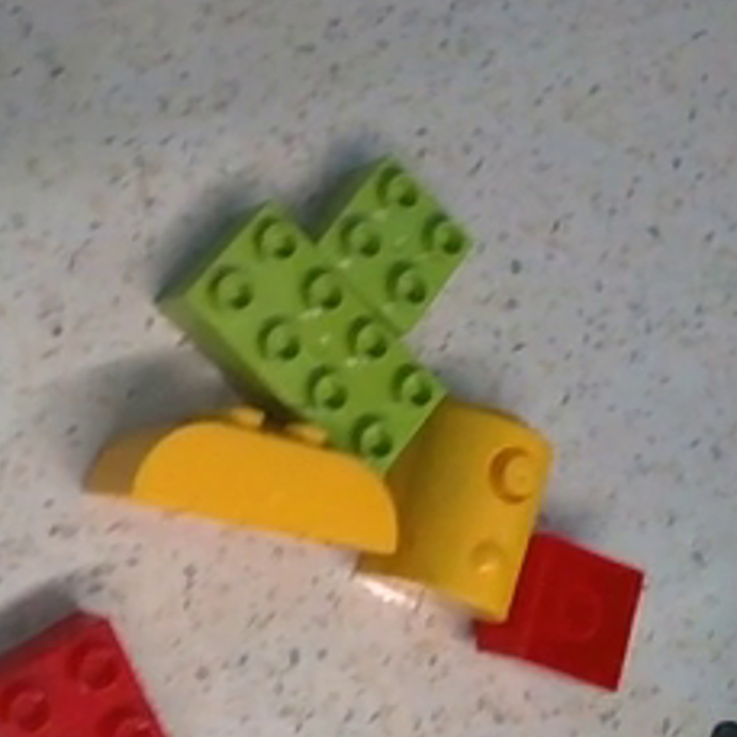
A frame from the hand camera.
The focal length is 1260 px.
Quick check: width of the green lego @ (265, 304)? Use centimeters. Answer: 3.3
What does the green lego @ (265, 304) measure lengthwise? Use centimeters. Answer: 6.3
